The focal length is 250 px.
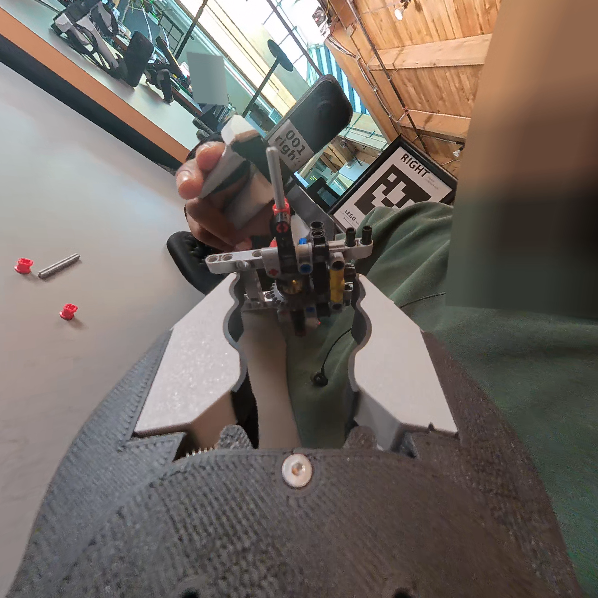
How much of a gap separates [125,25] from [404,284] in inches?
233.06

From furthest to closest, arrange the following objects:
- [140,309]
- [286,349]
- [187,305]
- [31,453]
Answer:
[286,349] > [187,305] > [140,309] > [31,453]

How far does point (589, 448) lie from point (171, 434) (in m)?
0.226

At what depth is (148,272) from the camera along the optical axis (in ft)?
0.847

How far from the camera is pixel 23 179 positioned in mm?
236

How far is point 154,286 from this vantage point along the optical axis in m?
0.250

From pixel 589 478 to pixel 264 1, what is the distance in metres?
6.551

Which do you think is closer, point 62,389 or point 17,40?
point 62,389

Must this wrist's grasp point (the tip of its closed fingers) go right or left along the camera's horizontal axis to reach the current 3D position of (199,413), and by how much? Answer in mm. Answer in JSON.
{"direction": "left", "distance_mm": 25}

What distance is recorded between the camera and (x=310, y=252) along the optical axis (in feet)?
0.396

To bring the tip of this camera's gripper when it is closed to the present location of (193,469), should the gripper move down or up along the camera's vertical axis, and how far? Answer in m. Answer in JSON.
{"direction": "down", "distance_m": 0.049}

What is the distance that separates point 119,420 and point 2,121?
423mm

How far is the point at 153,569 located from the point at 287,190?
0.241m

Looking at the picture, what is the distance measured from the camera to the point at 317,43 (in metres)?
3.880

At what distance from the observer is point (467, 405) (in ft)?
0.220

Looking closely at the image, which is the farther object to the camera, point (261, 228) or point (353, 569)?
point (261, 228)

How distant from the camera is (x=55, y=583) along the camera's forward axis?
0.040m

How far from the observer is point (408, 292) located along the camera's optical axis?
0.265 metres

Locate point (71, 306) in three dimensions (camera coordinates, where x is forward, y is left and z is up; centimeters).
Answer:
(16.8, 15.3, -0.5)

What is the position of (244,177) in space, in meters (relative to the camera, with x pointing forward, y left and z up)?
(0.194, 0.042, 0.094)

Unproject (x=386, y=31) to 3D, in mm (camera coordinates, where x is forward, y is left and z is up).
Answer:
(3783, -1322, 4027)

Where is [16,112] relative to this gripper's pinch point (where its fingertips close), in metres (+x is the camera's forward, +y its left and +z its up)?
(0.159, 0.351, 0.217)

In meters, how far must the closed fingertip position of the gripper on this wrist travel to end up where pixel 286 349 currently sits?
0.195

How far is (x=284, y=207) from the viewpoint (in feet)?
0.380

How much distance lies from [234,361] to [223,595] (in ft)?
0.162

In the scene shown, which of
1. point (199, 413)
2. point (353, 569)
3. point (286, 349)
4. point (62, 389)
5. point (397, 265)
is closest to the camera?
point (353, 569)
